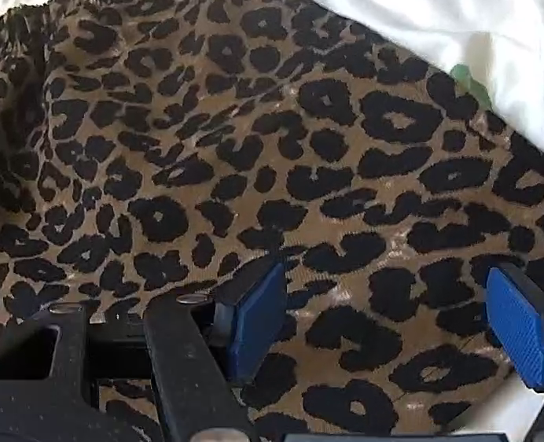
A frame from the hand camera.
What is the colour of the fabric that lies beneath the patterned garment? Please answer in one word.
White
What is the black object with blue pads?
It is a gripper.
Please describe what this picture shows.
A brown and black leopard-print garment lies on a white fabric surface, with a black gripper with blue pads in the foreground.
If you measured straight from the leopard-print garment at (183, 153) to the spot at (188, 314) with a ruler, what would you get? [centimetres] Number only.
19.8
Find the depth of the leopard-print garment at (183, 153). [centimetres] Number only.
28.7
